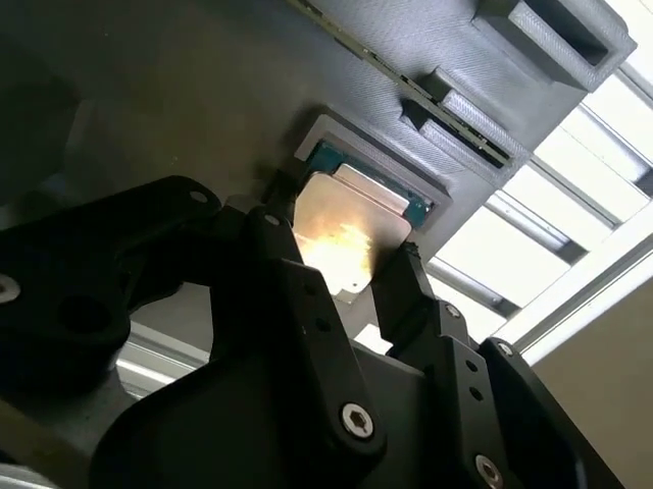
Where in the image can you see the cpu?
[352, 219]

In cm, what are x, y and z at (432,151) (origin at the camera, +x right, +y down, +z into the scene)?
(3.9, -3.4, 14.8)

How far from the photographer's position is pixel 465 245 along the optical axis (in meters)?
0.179

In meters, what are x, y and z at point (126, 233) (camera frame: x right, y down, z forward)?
(-0.043, -0.002, 0.086)

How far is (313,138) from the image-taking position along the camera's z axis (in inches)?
5.31

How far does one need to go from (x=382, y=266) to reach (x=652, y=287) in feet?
0.635

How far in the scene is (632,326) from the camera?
0.252 metres

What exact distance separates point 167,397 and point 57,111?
115 mm

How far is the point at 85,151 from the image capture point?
0.147 m

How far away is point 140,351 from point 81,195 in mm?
93

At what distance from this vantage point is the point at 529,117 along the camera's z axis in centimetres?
14.2

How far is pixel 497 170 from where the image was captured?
0.422 feet

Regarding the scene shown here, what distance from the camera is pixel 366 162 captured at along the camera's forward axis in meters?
0.139

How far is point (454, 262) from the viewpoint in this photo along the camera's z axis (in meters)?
0.184

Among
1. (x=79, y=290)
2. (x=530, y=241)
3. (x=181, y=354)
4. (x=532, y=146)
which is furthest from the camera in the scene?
(x=181, y=354)

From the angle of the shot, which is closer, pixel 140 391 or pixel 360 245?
pixel 360 245

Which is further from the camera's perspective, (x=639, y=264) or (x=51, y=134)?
(x=639, y=264)

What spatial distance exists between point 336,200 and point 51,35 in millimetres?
105
